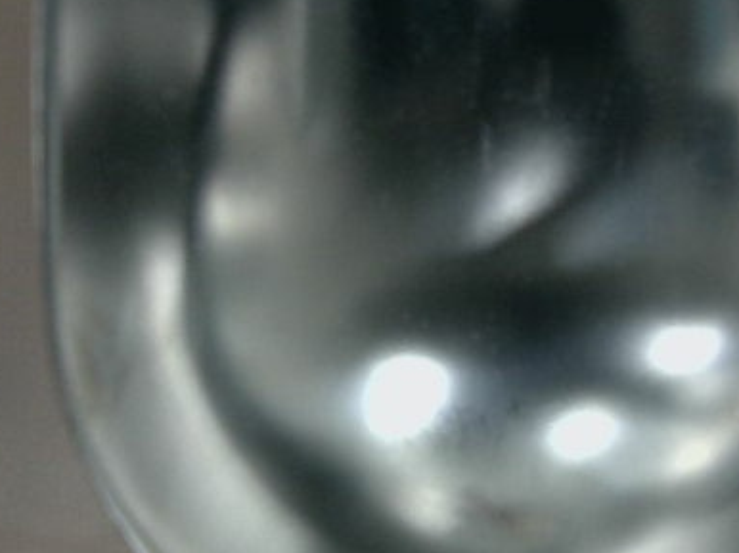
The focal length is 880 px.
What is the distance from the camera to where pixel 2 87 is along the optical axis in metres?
0.340

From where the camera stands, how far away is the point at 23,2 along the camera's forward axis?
0.327 metres

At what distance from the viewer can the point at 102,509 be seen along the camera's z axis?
445mm

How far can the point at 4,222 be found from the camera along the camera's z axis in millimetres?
366

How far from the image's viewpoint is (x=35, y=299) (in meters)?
0.384

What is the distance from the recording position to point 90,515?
1.460 feet
